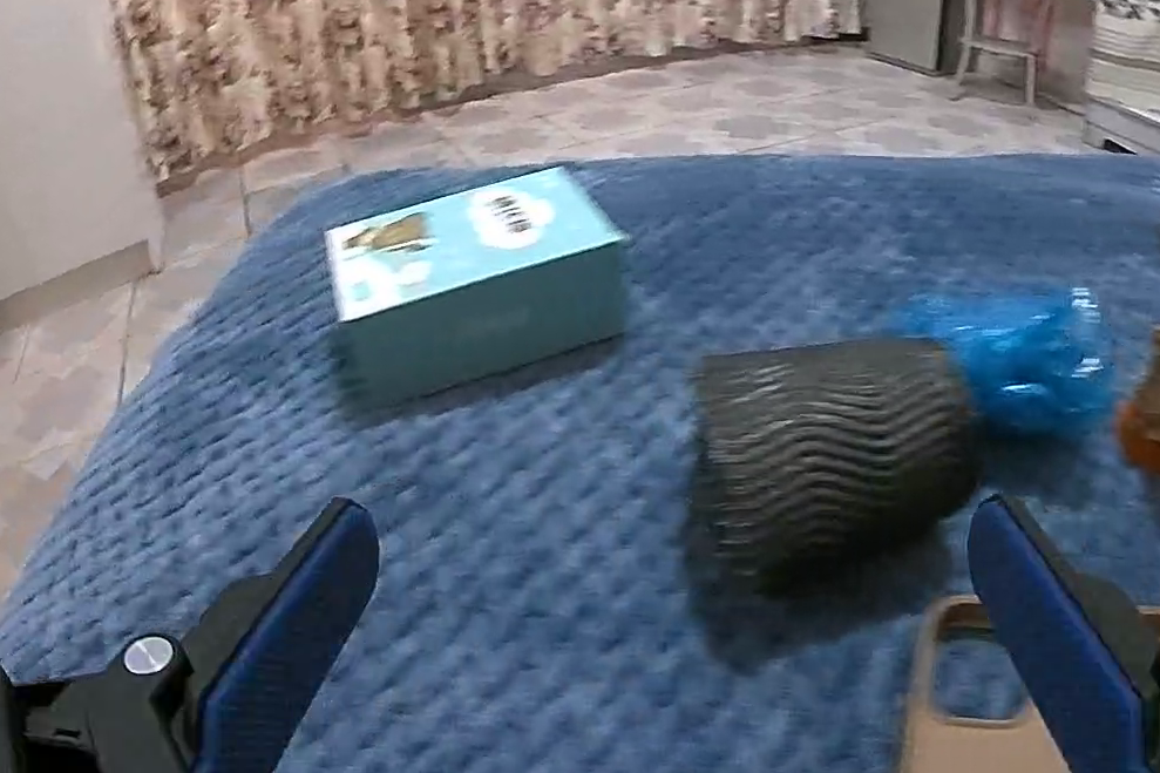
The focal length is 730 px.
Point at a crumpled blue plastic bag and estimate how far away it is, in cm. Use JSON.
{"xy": [1022, 360], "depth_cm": 21.8}
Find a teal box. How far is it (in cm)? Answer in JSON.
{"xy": [470, 296], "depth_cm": 25.3}
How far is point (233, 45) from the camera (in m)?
1.76
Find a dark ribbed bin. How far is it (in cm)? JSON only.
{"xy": [834, 472], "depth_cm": 18.0}
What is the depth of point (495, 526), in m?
0.21
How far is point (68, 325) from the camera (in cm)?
122.7
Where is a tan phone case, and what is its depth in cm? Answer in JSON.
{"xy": [1010, 765], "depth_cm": 13.8}
